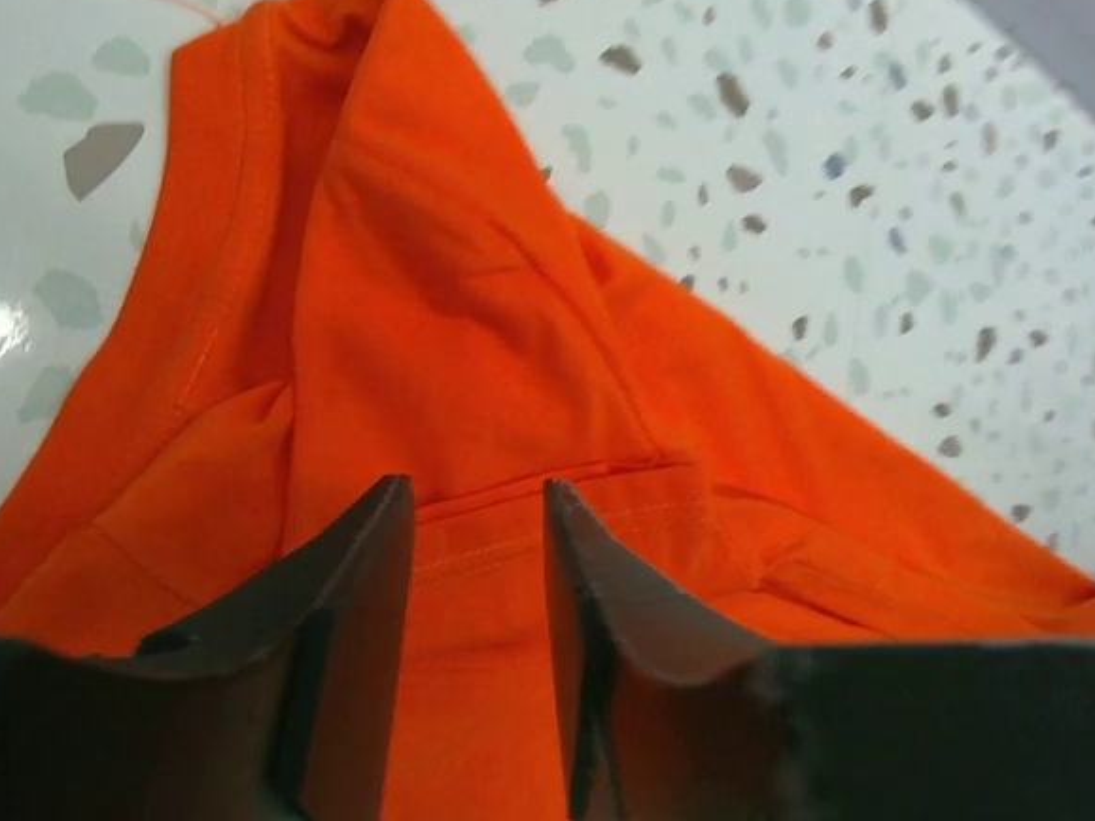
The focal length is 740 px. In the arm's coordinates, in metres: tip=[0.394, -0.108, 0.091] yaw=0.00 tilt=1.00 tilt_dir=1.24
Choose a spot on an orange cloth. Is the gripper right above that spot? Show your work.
Orange cloth: at (367, 296)
Spot straight below the gripper: (368, 475)
Error right in the picture ≈ -0.003 m
Error up in the picture ≈ 0.052 m
Picture right, in the arm's axes = (cos(yaw), sin(yaw)) = (cos(0.00), sin(0.00)) = (1.000, 0.000)
Picture up, in the arm's axes = (-sin(yaw), cos(yaw)) = (0.000, 1.000)
Move = error right × picture right + error up × picture up = -0.003 × (1.000, 0.000) + 0.052 × (0.000, 1.000) = (-0.003, 0.052) m
Goal = tip + move = (0.394, -0.108) + (-0.003, 0.052) = (0.391, -0.056) m
Length of the move = √((-0.003)² + 0.052²) = 0.052 m
Lined up (within 0.02 m)? 0.052 ≥ 0.02, so no
